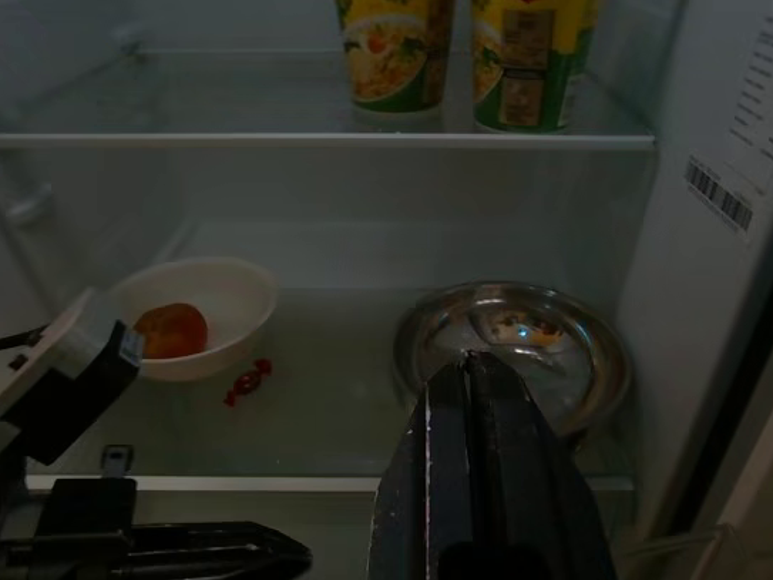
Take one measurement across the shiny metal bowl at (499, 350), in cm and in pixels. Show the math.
Physical size: about 16.4 cm
Edges: (397, 328), (629, 379)
Size in pixels = sqrt((629 - 397)^2 + (379 - 328)^2) = 238 px
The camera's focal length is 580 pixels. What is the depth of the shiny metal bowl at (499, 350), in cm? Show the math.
Depth = focal length * physical size / size in pixels = 580 * 16.4 / 238 = 40.0 cm
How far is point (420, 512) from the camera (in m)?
0.071
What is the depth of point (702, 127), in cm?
29.8
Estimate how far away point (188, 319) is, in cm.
46.8
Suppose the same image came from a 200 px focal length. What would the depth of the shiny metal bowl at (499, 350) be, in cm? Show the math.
Depth = focal length * physical size / size in pixels = 200 * 16.4 / 238 = 13.8 cm
